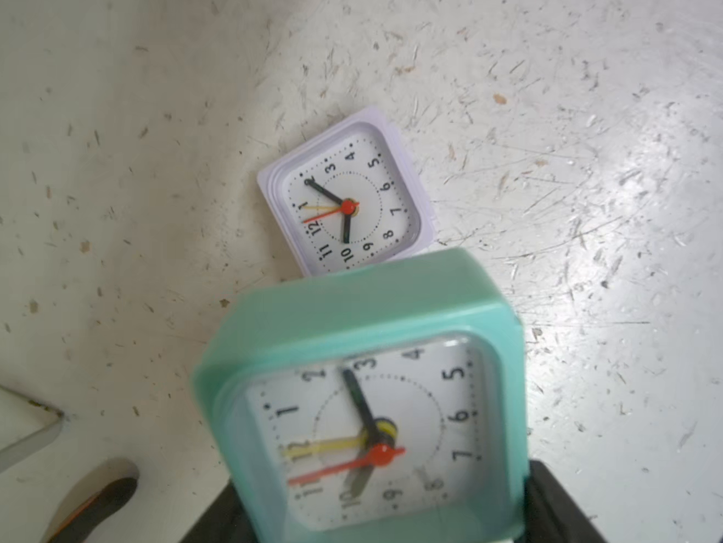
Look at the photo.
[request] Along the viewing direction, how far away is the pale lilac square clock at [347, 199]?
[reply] approximately 6.2 inches
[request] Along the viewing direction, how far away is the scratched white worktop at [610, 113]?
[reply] approximately 6.3 inches
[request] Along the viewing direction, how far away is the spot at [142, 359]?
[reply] approximately 8.2 inches
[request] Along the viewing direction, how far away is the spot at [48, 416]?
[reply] approximately 8.6 inches
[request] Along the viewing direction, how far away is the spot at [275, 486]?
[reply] approximately 3.3 inches
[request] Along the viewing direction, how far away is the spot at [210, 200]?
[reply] approximately 7.6 inches
